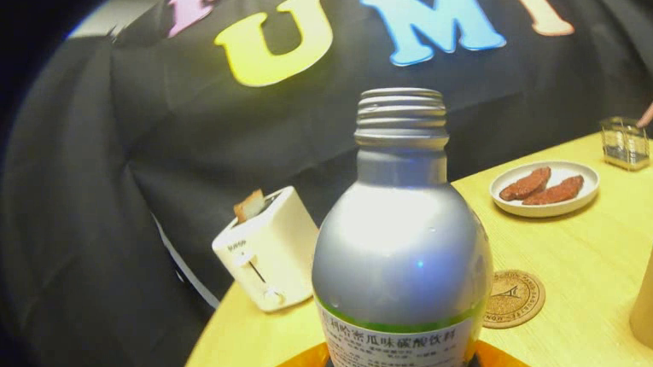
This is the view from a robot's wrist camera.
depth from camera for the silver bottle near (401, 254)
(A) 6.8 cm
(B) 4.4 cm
A
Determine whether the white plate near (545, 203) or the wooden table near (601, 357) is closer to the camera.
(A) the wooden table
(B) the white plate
A
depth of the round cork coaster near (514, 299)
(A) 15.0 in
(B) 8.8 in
B
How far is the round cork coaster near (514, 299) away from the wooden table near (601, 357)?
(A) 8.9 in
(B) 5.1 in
B
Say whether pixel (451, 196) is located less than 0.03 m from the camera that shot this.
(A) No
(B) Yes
A
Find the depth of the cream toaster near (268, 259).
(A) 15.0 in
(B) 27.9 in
A
